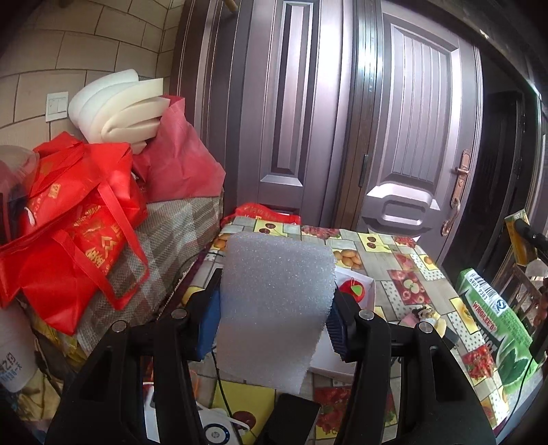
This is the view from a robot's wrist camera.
Looking at this photo, what's the depth of the spot at x=371, y=241? I need it in centimeters. Leave out the unit. 77.3
What is the distance between the camera and the spot at x=317, y=83? I need it in centimeters. Leave out the unit. 78.6
Which one is more distant from the lens: the spot at x=443, y=242 or the spot at x=164, y=128? spot at x=443, y=242
Estimate the distance from the camera to the spot at x=357, y=278. I need it in centimeters. Leave out the unit. 53.3
how far away is the spot at x=428, y=360 from the camera in this shot
I need it in centimeters. Leave out the unit. 4.6
Is the spot at x=103, y=324 at less than 61cm from the camera? (Y/N) Y
